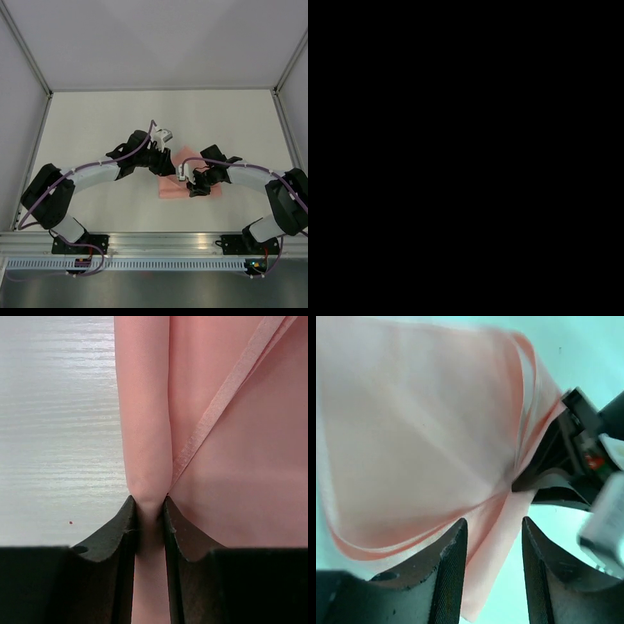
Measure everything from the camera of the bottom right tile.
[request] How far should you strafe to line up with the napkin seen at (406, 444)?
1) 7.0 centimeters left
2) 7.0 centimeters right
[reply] 1
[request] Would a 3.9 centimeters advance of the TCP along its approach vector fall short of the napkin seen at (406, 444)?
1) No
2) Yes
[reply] 2
